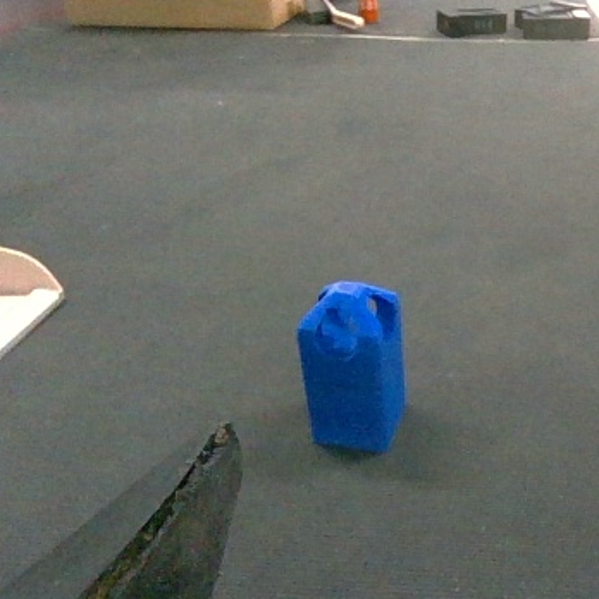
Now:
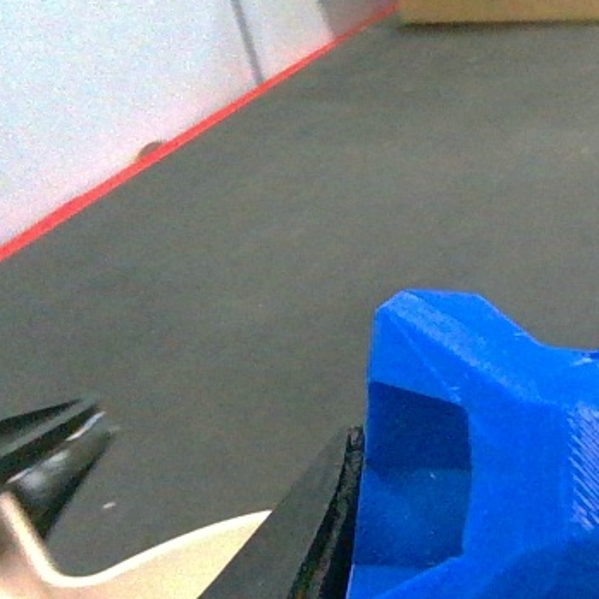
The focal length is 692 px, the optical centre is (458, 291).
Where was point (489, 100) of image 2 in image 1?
[143, 75]
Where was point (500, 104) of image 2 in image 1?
[152, 76]
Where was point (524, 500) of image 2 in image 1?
out of view
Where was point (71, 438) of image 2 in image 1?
out of view
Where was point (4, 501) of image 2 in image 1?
out of view
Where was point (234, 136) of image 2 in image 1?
out of view
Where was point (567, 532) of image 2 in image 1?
out of view
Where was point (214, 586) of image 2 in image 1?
on the gripper
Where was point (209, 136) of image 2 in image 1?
out of view
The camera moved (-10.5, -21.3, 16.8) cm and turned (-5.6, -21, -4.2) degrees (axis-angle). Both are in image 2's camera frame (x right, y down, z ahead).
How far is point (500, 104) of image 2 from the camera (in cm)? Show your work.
Same point in image 1: (152, 76)
Lens distortion: small
Without the rotation = (152, 76) rotated by (5.6, 21, 4.2) degrees = (436, 8)
Disparity in y = 8 − 104 = -96 px
Pixels from centre = 8 − 291 = -283 px
Depth = (focal length × move down − pixels from centre × move ahead) / disparity = (692 × (-21.3) − (-283) × 16.8) / (-96) = (-14739.6 − (-4754.4)) / (-96) = -9985.2 / (-96) = 104.0 cm
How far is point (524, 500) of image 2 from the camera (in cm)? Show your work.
Same point in image 1: out of view, so can't triangulate
Estimated depth ≈ 6.3 cm
